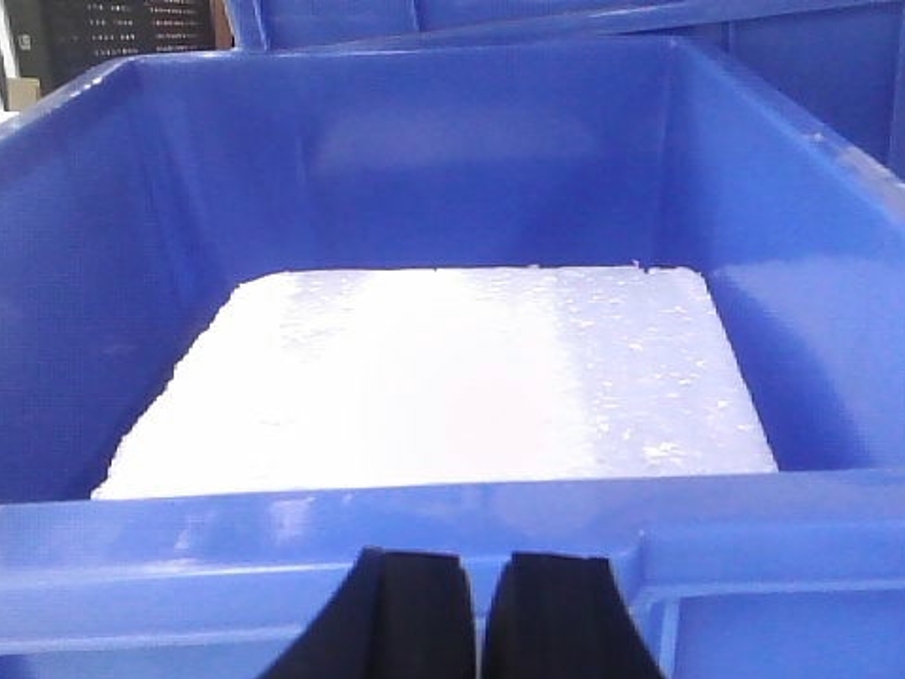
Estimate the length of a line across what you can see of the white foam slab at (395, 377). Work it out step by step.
Physical span: about 24.1 cm
Edges: (168, 387), (736, 364)
Apparent span = sqrt((736 - 168)^2 + (387 - 364)^2) = 568 px
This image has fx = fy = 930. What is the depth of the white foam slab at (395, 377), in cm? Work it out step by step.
Depth = focal length * physical span / apparent span = 930 * 24.1 / 568 = 39.5 cm
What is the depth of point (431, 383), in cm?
39.1
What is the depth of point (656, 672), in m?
0.097
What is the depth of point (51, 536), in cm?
16.0
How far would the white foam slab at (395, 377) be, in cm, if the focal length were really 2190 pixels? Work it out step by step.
Depth = focal length * physical span / apparent span = 2190 * 24.1 / 568 = 92.9 cm
